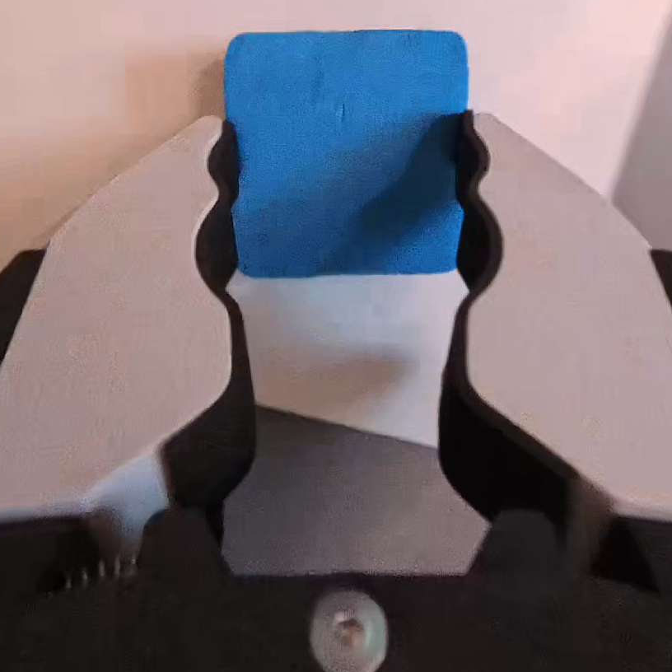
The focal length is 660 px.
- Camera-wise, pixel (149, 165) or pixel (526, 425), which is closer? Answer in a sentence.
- Looking at pixel (149, 165) and pixel (526, 425), the camera sits closer to pixel (526, 425).
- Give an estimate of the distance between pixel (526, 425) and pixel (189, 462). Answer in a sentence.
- Between pixel (526, 425) and pixel (189, 462), the distance is 3.5 centimeters.
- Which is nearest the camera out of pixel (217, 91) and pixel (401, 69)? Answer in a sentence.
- In this photo, of pixel (217, 91) and pixel (401, 69), the one closer to the camera is pixel (401, 69).
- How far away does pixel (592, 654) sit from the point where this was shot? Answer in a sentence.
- The image puts pixel (592, 654) at a depth of 5.6 centimeters.
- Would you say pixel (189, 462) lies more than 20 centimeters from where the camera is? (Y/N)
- N
